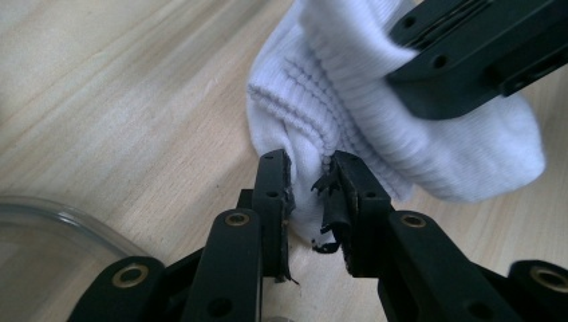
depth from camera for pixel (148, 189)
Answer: 9.9cm.
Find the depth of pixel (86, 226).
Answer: 9.0cm.
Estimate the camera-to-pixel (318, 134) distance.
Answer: 8.8cm.
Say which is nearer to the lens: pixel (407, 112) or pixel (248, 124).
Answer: Pixel (407, 112).
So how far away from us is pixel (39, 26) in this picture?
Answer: 10.2cm.
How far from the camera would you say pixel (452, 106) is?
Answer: 6.8cm.
